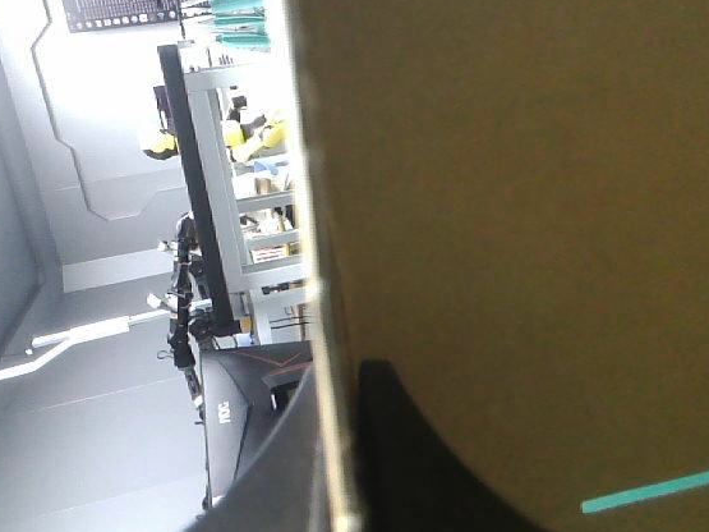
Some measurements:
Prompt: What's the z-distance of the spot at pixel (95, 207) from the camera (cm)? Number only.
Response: 367

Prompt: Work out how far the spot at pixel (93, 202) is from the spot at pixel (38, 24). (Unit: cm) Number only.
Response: 104

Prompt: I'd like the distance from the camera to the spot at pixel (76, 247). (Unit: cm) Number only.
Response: 368

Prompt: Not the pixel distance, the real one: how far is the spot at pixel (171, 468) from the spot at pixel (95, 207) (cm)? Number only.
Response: 173

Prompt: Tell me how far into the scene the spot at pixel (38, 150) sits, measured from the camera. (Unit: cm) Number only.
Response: 359

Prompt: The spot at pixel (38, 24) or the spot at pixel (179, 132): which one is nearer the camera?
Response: spot at pixel (179, 132)

